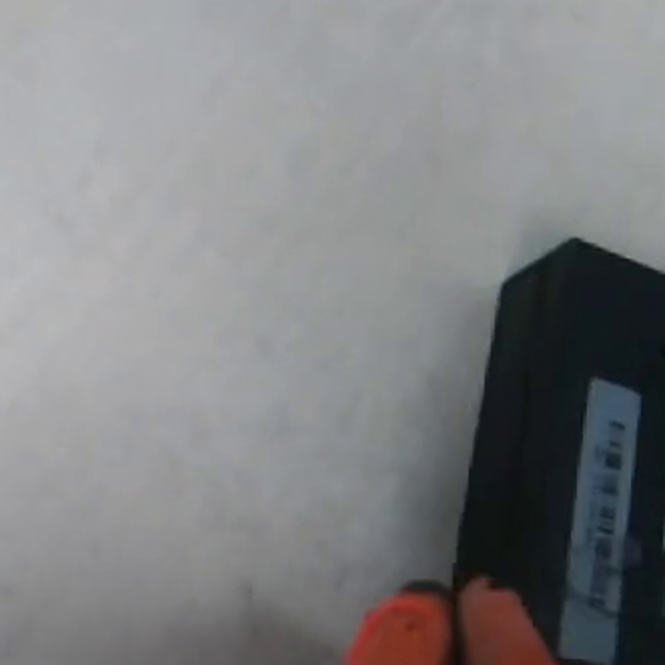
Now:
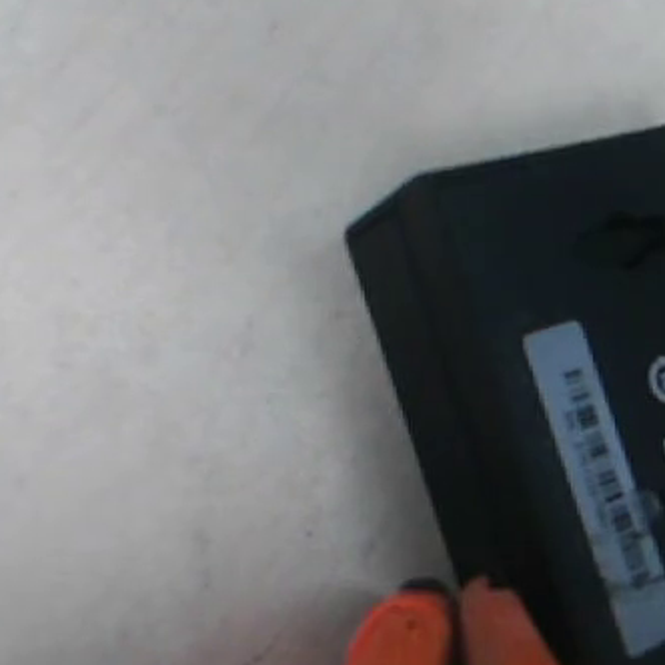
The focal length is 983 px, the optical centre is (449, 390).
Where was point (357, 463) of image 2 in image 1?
[404, 550]
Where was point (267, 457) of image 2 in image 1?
[329, 548]
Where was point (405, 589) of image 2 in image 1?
on the gripper
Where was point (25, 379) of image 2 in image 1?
[136, 495]
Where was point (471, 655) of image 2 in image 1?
on the gripper
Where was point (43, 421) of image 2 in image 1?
[151, 528]
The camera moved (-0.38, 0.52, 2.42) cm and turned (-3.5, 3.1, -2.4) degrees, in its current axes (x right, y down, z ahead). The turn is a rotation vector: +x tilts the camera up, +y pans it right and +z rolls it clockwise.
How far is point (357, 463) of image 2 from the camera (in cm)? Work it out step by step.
In image 1: (404, 550)
Lens distortion: small
Without the rotation = (404, 550) rotated by (3.5, -3.1, 2.4) degrees = (346, 486)
Parallax in y = 486 - 463 = 23 px
Pixels from centre = 486 - 390 = 96 px
Depth = (focal length × move down - pixels from centre × move ahead) / parallax = (983 × 0.52 - 96 × 2.42) / 23 = (511.16 - 232.32) / 23 = 278.84 / 23 = 12.1 cm
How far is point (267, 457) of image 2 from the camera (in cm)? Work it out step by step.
In image 1: (329, 548)
Lens distortion: small
Without the rotation = (329, 548) rotated by (3.5, -3.1, 2.4) degrees = (270, 482)
Parallax in y = 482 - 457 = 25 px
Pixels from centre = 482 - 390 = 92 px
Depth = (focal length × move down - pixels from centre × move ahead) / parallax = (983 × 0.52 - 92 × 2.42) / 25 = (511.16 - 222.64) / 25 = 288.52 / 25 = 11.5 cm
